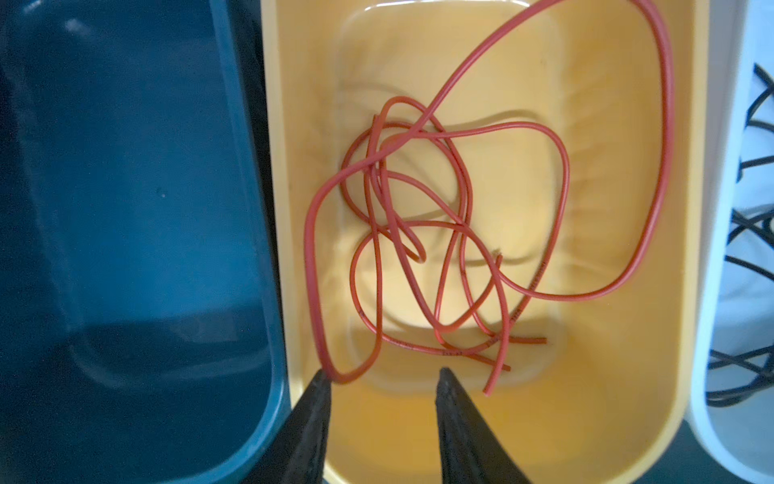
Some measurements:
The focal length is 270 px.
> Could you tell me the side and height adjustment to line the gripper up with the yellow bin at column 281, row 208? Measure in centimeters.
left by 3.7, up by 5.1
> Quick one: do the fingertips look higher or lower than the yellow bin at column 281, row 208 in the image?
lower
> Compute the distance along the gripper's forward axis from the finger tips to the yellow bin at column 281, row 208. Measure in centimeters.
3.1
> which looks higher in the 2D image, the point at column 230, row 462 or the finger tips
the finger tips
